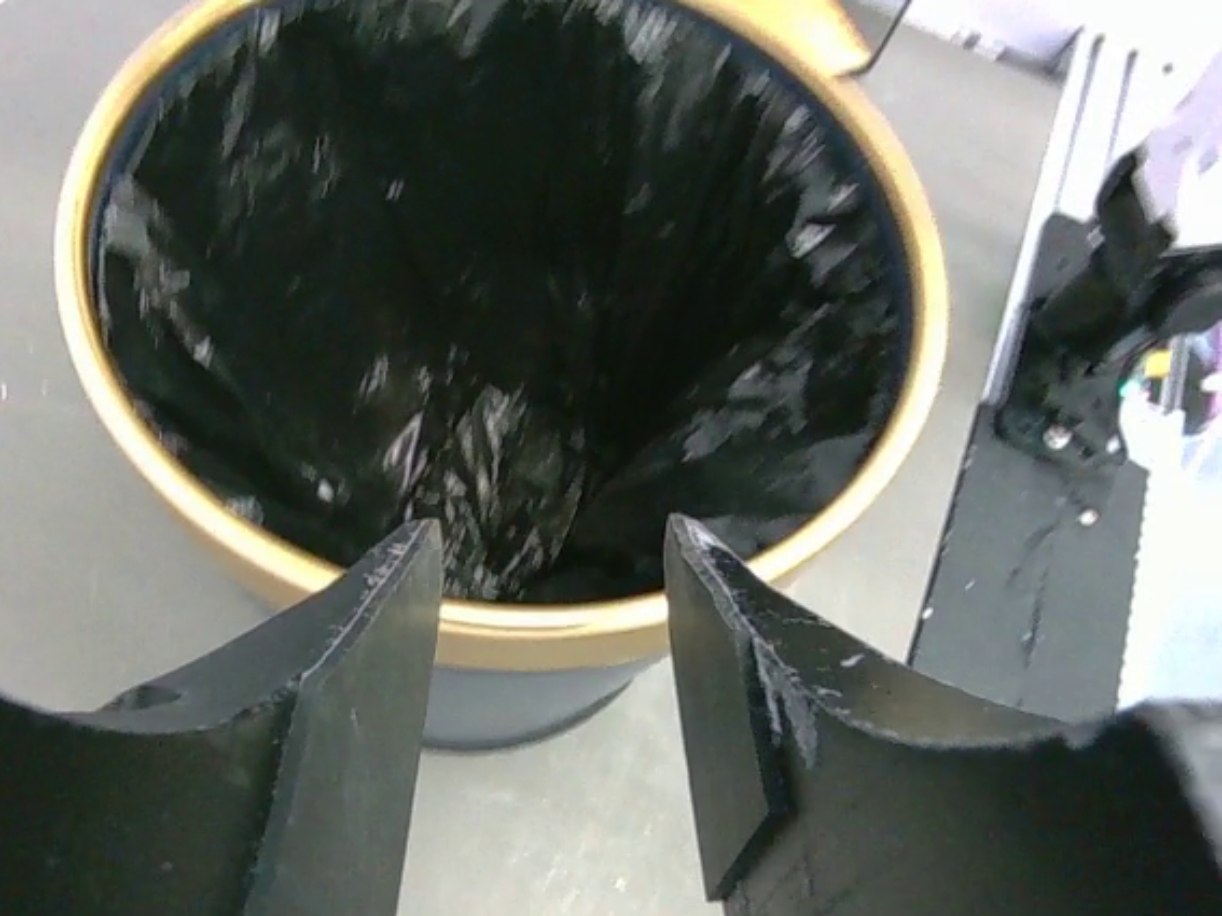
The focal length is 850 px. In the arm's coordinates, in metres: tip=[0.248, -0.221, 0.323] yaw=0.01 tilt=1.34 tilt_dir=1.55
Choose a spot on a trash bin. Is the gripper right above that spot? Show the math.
Trash bin: at (505, 246)
Going straight down, the gripper lands at: (496, 735)
Error right in the image ≈ -0.006 m
Error up in the image ≈ 0.183 m
Image right, in the arm's axes = (cos(yaw), sin(yaw)) = (cos(0.01), sin(0.01)) = (1.000, 0.010)
Image up, in the arm's axes = (-sin(yaw), cos(yaw)) = (-0.010, 1.000)
Move = error right × image right + error up × image up = -0.006 × (1.000, 0.010) + 0.183 × (-0.010, 1.000) = (-0.008, 0.183) m
Goal = tip + move = (0.248, -0.221) + (-0.008, 0.183) = (0.240, -0.038) m
Distance to move = √((-0.008)² + 0.183²) = 0.183 m
Lined up (within 0.02 m)? 0.183 ≥ 0.02, so no
